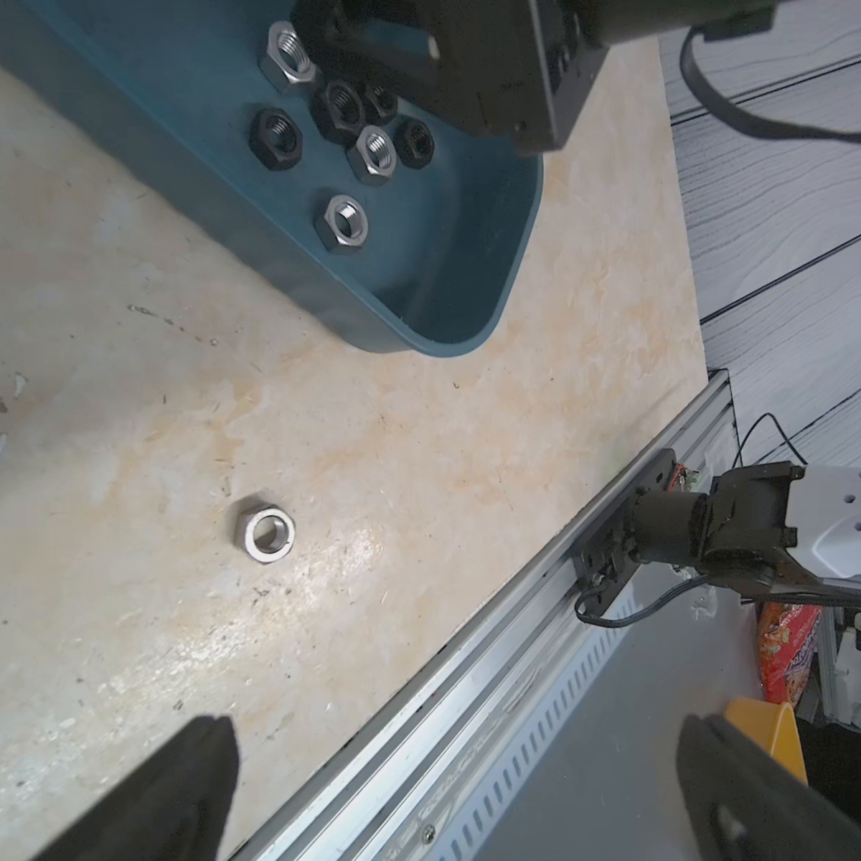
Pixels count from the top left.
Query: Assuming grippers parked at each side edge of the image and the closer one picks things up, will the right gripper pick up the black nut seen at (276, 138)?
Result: No.
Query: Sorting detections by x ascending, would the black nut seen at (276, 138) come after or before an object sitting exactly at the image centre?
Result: Before.
